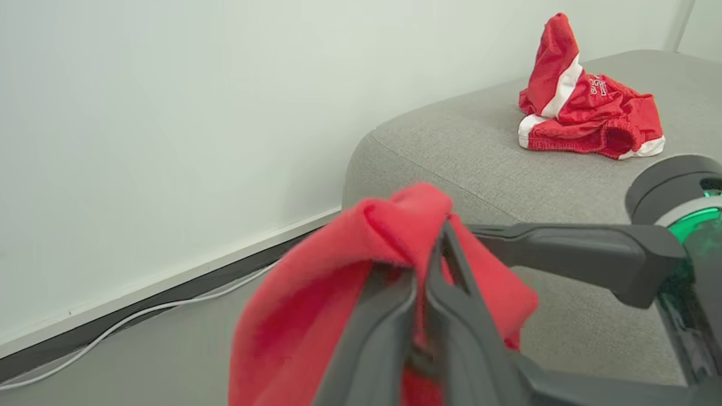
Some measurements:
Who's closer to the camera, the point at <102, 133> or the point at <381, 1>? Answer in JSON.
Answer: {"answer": "point at <102, 133>"}
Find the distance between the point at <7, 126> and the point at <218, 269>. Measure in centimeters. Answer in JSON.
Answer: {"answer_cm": 38.4}
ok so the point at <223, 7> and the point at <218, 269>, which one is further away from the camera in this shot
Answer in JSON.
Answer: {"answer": "point at <218, 269>"}
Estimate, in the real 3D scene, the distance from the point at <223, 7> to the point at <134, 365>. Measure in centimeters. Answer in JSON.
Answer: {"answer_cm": 56.5}
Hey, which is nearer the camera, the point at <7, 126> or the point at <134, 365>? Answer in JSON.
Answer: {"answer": "point at <7, 126>"}
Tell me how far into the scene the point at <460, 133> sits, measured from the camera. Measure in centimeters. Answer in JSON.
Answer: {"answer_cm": 63.2}
